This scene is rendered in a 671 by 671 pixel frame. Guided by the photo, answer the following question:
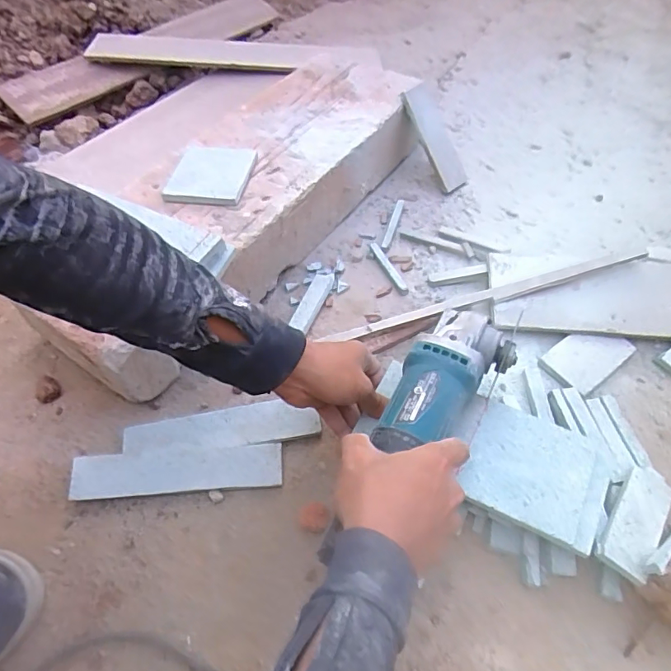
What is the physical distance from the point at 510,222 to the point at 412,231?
14.0 cm

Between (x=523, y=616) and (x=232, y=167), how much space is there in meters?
0.559

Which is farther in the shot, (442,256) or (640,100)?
(640,100)

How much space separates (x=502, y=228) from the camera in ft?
2.276

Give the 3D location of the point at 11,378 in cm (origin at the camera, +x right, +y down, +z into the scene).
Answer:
(-37.9, 5.1, 58.3)

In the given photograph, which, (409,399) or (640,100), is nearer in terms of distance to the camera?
(409,399)

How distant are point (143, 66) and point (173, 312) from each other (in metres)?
0.839

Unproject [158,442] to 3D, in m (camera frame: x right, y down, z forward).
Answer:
(-0.178, 0.108, 0.503)

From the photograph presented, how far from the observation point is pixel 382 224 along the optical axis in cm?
71.0

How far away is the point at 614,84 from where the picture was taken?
921 millimetres

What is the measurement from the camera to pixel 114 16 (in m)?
1.025

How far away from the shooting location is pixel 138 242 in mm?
305

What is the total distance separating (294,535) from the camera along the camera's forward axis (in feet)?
1.491

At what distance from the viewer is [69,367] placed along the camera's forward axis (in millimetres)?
591

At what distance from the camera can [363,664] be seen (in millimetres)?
240

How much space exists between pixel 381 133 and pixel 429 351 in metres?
0.398

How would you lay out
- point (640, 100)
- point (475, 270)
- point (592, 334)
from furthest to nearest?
point (640, 100) → point (475, 270) → point (592, 334)

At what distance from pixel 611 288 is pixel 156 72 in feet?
2.921

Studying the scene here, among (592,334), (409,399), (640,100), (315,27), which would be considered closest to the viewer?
(409,399)

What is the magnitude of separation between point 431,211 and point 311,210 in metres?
0.195

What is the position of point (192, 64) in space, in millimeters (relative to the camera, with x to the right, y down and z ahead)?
(-274, -519, 956)

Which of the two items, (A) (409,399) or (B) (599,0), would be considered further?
(B) (599,0)

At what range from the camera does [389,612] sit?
10.23 inches
